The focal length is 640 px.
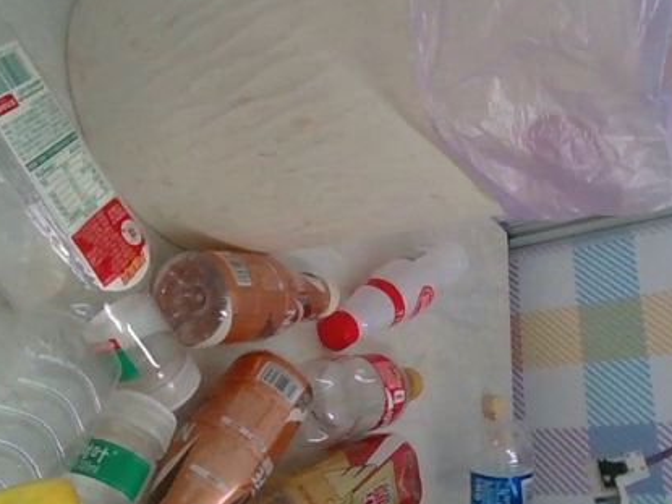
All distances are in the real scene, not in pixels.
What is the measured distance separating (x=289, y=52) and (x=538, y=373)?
2.457 ft

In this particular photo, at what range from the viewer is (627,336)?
2.780 ft

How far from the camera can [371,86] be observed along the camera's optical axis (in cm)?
25.7

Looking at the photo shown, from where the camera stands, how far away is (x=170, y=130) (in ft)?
1.092

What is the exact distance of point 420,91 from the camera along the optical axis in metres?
0.236

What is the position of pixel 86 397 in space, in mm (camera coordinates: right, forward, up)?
(-135, 349, -79)

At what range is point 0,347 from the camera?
1.051ft

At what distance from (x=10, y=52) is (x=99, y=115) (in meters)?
0.082

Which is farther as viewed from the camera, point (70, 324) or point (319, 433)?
point (319, 433)

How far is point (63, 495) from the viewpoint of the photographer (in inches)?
3.56

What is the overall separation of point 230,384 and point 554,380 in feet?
2.083

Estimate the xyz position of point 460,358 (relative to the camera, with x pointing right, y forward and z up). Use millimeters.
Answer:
(145, 727, -124)

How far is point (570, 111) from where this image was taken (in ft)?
0.735

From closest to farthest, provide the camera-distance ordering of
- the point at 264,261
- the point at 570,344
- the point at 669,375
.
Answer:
the point at 264,261
the point at 669,375
the point at 570,344

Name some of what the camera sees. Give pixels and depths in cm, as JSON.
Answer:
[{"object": "pinkish liner", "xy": [559, 28], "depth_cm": 20.3}]

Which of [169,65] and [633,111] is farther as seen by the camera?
[169,65]

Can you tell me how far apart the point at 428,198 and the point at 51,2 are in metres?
0.255

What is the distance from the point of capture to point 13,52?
0.924 ft
